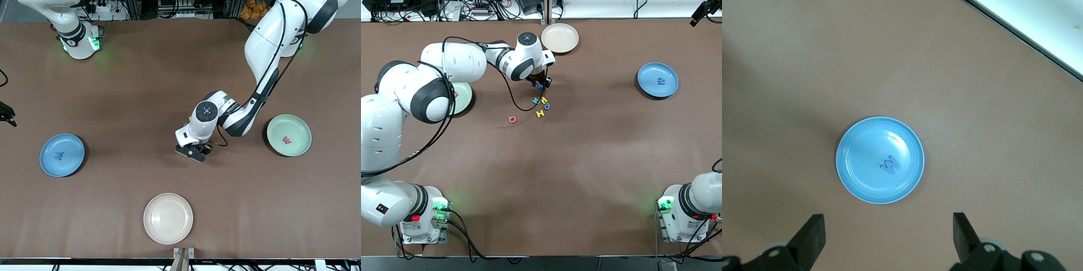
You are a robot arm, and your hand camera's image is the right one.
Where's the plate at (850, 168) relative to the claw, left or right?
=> left
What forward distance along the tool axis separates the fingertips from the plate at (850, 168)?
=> about 33.5 cm
